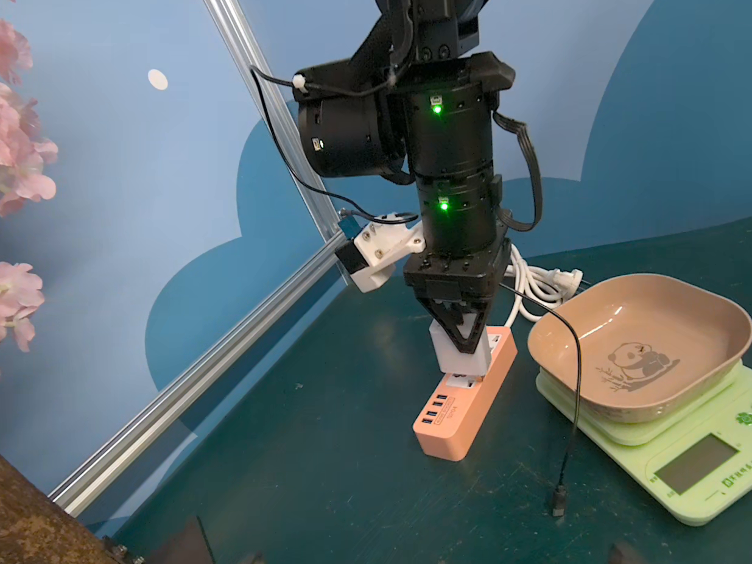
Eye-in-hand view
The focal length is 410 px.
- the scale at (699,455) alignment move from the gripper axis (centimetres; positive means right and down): [18.2, 11.4]
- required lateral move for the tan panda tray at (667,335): right
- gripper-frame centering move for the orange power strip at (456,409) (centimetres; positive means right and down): [2.0, 15.0]
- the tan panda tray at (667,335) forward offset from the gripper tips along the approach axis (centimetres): 24.3
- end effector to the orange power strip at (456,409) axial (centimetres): 24.1
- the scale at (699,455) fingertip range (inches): 10.3
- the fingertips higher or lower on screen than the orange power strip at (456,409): lower
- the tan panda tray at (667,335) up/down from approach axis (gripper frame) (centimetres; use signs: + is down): 7.9
